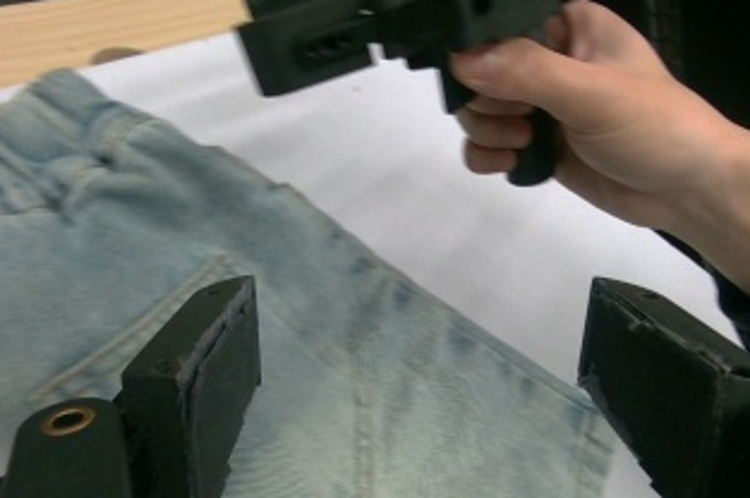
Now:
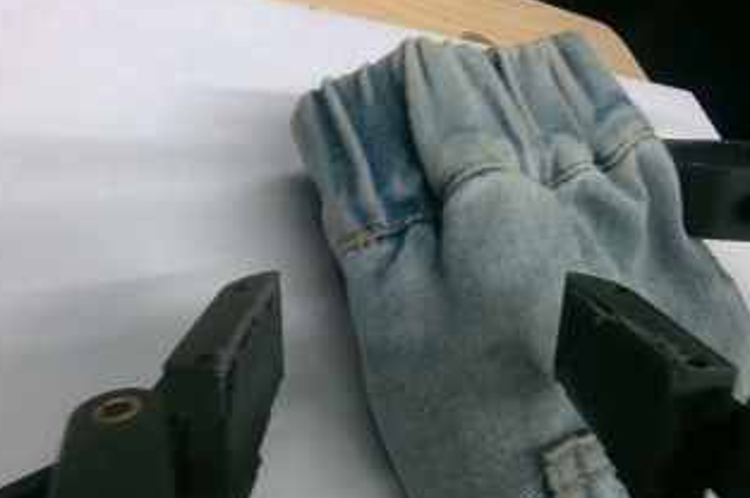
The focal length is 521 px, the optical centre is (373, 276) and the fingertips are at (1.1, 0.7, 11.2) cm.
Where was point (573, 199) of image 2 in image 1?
[91, 199]
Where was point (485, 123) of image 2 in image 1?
out of view
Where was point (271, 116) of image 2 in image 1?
out of view
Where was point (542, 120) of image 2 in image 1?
[36, 155]
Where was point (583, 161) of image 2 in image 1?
[80, 170]
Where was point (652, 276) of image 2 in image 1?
[204, 215]
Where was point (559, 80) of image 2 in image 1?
[44, 117]
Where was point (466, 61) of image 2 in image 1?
out of view
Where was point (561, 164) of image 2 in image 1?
[60, 181]
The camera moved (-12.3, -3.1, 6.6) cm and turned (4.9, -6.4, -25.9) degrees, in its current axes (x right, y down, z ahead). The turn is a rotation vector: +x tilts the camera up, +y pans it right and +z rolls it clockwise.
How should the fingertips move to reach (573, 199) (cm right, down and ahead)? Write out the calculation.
In image 1: (91, 199)
Lens distortion: small
Without the rotation = (91, 199) rotated by (-4.9, 6.4, 25.9) degrees = (212, 150)
Shift in x = 212 - 573 = -361 px
Pixels from centre = 212 - 373 = -161 px
Depth = (focal length × move right - pixels from centre × move ahead) / shift = (521 × (-12.3) - (-161) × 6.6) / (-361) = (-6408.3 - (-1062.6)) / (-361) = -5345.7 / (-361) = 14.8 cm
Right of the camera = (x - centre x) × depth / focal length = (573 - 373) × 14.8 / 521 = 5.7 cm
Down from the camera = (y - centre y) × depth / focal length = (199 - 276) × 14.8 / 521 = -2.2 cm
Offset = (right, down, depth) - fingertips = (5.7, -2.2, 14.8) - (1.1, 0.7, 11.2) = (4.6, -2.9, 3.6) cm
If I closed now, would that point be between the fingertips? no
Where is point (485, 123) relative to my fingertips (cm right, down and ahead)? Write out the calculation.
In image 1: out of view, so can't triangulate
Depth ≈ 13.7 cm
Right of the camera = (x - centre x) × depth / focal length = (485 - 373) × 13.7 / 521 = 2.9 cm
Down from the camera = (y - centre y) × depth / focal length = (123 - 276) × 13.7 / 521 = -4.0 cm
Offset = (right, down, depth) - fingertips = (2.9, -4.0, 13.7) - (1.1, 0.7, 11.2) = (1.8, -4.7, 2.5) cm
If I closed now, would that point be between the fingertips? no
